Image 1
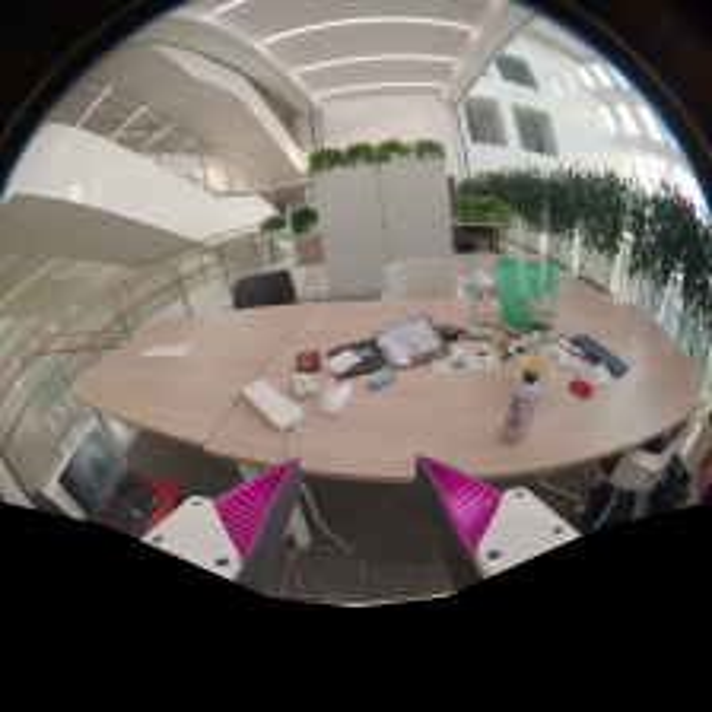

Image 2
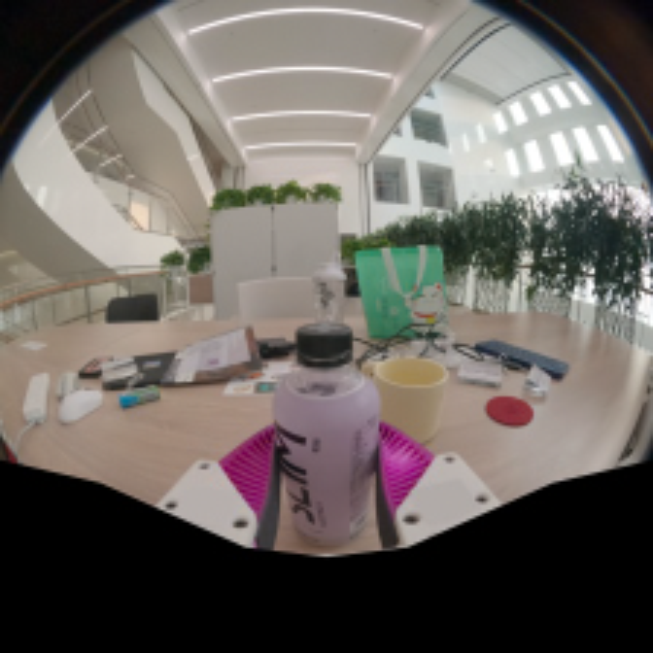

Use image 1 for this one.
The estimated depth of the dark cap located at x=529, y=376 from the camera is 462 millimeters.
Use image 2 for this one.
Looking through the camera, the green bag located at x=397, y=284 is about 666 millimeters away.
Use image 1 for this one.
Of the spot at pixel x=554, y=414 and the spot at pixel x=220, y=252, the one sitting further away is the spot at pixel x=220, y=252.
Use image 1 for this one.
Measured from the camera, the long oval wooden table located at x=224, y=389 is 854 millimeters away.
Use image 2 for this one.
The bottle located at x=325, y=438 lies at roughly 100 millimeters from the camera.
